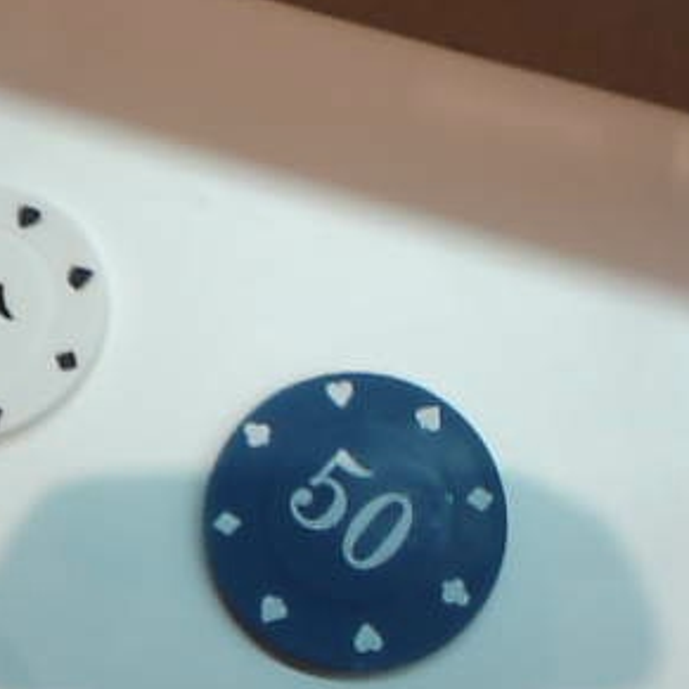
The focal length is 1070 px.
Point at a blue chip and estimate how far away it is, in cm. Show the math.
Pixel: (353, 503)
Edges: (204, 523), (505, 523)
Apparent size = 505 - 204 = 301 px
True size ≈ 3.8 cm
Distance = focal length · true size / apparent size = 1070 · 3.8 / 301 = 13.5 cm
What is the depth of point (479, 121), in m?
0.157
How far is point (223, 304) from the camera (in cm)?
14.9
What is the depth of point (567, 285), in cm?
14.9
